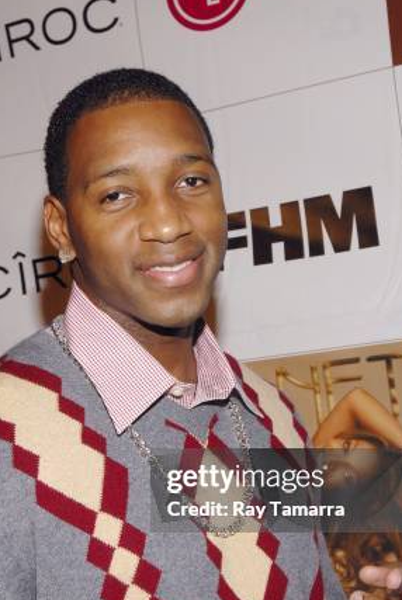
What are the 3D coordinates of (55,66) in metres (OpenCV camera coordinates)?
(-0.28, -0.44, 1.70)

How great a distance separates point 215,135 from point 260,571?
89cm

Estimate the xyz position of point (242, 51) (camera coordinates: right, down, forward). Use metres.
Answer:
(0.07, -0.44, 1.57)

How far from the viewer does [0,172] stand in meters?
1.72

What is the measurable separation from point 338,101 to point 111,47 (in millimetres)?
447

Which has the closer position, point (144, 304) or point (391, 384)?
point (144, 304)

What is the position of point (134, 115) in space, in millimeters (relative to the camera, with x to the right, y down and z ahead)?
(-71, -195, 941)

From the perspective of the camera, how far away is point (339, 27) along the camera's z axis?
1.51 m

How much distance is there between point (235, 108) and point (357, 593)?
1.00m

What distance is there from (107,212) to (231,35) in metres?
0.77

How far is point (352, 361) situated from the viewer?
1478mm

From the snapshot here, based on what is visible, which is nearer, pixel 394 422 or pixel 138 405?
pixel 138 405

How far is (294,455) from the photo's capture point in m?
1.07

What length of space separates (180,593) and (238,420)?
240mm

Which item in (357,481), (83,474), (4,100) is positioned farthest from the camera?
(4,100)

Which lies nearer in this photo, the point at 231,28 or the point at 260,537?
the point at 260,537

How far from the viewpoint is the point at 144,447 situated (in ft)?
2.92

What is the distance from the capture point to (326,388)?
4.90ft

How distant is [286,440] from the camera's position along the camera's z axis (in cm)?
107

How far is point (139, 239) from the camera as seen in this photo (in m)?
0.92

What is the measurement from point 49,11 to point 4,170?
1.03ft

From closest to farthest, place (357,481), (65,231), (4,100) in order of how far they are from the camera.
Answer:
(65,231) < (357,481) < (4,100)

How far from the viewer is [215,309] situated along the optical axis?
157 cm
